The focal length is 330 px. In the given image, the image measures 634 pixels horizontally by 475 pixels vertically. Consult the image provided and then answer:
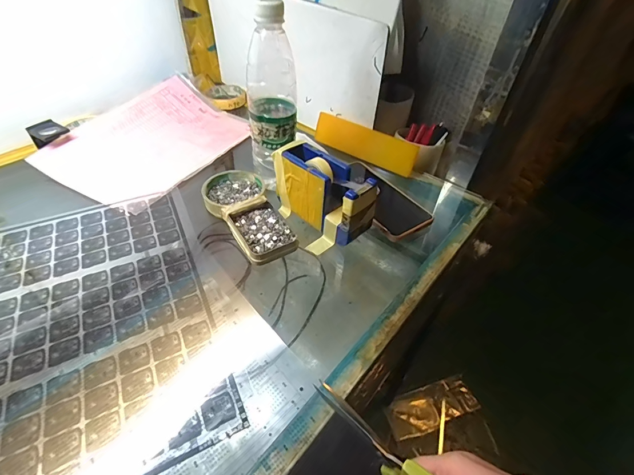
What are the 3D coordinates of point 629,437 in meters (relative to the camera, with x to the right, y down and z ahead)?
(1.025, 0.655, 1.077)

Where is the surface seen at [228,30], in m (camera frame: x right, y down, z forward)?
(-0.180, -0.420, 0.667)

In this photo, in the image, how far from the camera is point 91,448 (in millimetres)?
246

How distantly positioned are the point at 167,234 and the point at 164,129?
285 mm

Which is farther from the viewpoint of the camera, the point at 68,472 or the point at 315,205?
the point at 315,205

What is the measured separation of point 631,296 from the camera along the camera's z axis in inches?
49.16

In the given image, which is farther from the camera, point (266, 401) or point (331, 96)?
point (331, 96)

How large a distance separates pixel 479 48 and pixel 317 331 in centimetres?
48.7

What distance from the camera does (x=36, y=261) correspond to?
14.81 inches

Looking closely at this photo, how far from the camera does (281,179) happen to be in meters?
0.43

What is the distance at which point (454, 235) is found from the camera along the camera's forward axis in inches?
17.08

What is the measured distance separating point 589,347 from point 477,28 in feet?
4.42

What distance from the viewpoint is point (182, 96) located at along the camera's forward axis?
2.145 ft

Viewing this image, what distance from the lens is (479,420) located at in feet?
3.41

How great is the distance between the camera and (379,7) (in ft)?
1.69

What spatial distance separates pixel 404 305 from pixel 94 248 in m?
0.37

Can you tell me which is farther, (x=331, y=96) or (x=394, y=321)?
(x=331, y=96)

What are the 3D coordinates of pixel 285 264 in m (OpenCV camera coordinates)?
(-0.058, 0.050, 0.605)

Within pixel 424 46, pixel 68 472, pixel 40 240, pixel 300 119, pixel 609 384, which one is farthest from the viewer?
pixel 609 384

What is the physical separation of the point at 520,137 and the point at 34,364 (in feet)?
2.23

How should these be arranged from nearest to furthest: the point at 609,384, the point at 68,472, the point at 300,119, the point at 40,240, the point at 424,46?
the point at 68,472 → the point at 40,240 → the point at 424,46 → the point at 300,119 → the point at 609,384

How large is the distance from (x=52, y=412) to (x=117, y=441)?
0.207 feet

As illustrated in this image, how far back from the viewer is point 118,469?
0.24m
